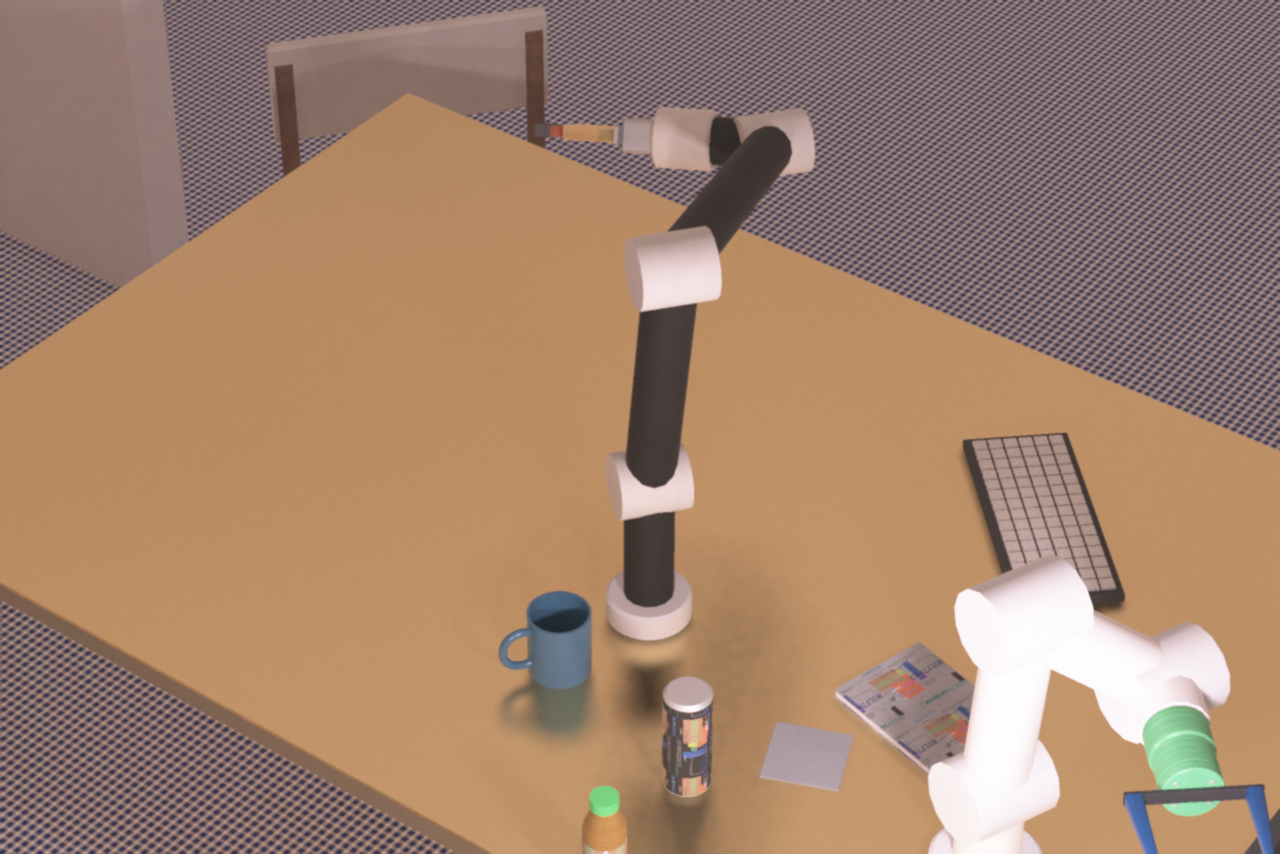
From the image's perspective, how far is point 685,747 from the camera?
3.194m

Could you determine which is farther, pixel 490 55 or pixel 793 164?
pixel 490 55

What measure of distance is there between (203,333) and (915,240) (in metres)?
1.984

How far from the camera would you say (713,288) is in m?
3.057

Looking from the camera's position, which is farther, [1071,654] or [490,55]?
[490,55]

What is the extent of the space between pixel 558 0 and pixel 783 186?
31.76 inches

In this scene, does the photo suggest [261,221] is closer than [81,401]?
No

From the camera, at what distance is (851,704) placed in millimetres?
3344

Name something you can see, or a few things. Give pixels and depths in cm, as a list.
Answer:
- bottle (604, 824): 305.6 cm
- can (687, 736): 318.4 cm

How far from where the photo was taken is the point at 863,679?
337.4 centimetres

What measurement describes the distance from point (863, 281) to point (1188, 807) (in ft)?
4.172

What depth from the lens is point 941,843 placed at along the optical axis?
10.320ft

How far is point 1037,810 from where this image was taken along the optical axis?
3057 mm

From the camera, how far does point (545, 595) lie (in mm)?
3377

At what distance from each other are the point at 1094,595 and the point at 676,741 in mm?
579

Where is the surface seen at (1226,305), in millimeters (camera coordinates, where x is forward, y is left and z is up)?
(5396, -1044, 216)

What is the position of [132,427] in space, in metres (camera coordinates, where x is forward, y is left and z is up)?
(3.740, 0.626, -0.001)

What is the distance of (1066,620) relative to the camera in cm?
287.4
